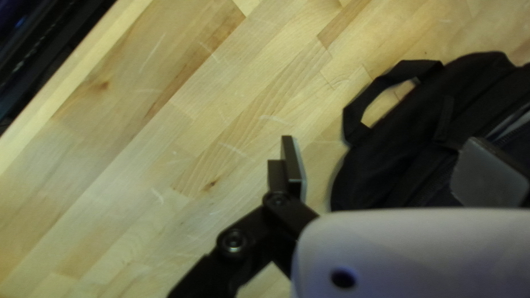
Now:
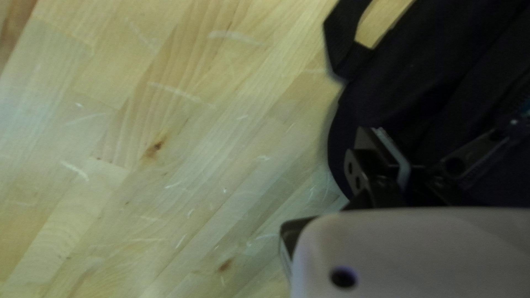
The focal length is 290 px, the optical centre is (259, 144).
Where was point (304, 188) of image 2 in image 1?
hidden
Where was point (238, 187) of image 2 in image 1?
hidden
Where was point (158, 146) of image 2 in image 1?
[213, 183]
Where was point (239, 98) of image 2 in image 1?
[270, 155]
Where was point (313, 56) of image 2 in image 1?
[319, 133]
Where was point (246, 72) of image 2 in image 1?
[277, 140]
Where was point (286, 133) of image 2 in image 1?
hidden
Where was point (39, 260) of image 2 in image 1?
[108, 263]
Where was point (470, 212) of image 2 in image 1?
on the gripper
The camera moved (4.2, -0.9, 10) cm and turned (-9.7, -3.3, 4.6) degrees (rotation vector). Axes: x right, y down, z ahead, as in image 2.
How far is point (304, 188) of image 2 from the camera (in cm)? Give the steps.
Same point in image 1: hidden, so can't triangulate
Depth by eye ≈ 28.2 cm
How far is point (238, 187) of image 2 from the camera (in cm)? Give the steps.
Same point in image 1: hidden, so can't triangulate
Depth by eye ≈ 25.2 cm
